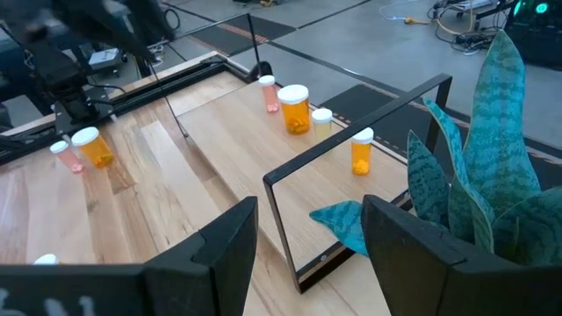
Considering only horizontal position, should the small pink bottle at (61, 149) be moved right or left to be centred in the frame?

right

in the frame, does the small orange bottle at (89, 140) sit left or right of the small pinkish bottle at (268, 79)?

left

Would a finger opening of 100 millimeters be too small for the small orange bottle at (89, 140)? True or false?

False.

To get the small pinkish bottle at (268, 79) onto the small pink bottle at (61, 149), is the required image direction down or up?

down

For reaching the small pinkish bottle at (268, 79), does the small orange bottle at (89, 140) go up or down in the picture?

up

